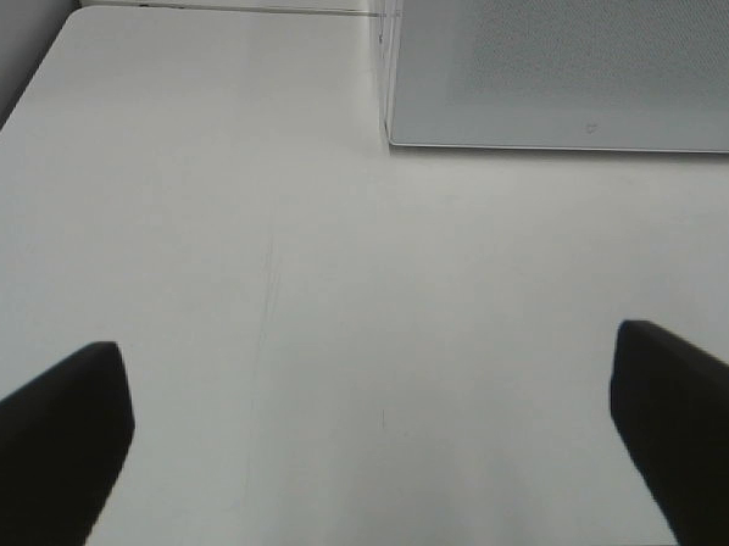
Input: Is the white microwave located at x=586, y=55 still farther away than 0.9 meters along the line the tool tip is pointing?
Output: Nope.
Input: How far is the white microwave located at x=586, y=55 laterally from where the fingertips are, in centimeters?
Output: 16.6 centimeters right.
